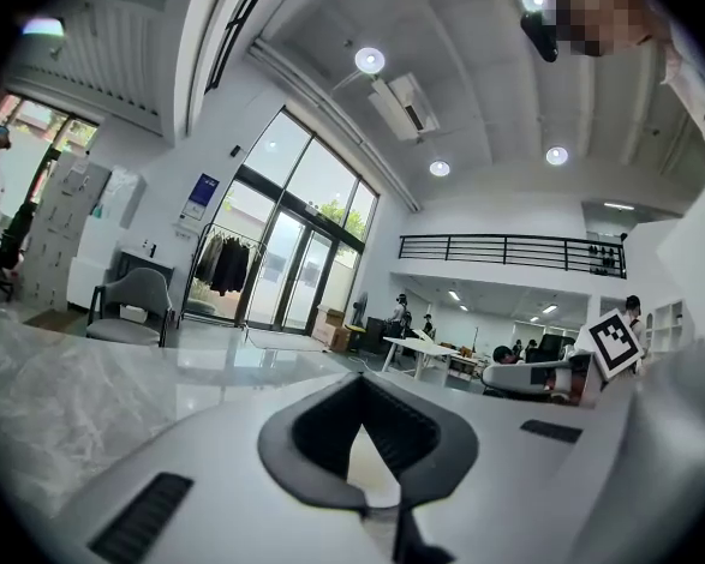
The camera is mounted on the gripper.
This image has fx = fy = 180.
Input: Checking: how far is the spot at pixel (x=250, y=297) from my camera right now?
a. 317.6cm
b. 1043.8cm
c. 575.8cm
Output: a.
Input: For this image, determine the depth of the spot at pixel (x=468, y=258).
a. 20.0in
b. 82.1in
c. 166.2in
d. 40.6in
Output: c.
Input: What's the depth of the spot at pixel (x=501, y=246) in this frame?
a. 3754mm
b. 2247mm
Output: a.
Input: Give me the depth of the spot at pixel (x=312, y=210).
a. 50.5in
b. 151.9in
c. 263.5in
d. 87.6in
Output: b.
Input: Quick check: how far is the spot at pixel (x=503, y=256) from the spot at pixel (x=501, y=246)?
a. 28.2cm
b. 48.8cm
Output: a.
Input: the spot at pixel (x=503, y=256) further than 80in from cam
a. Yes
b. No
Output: a.
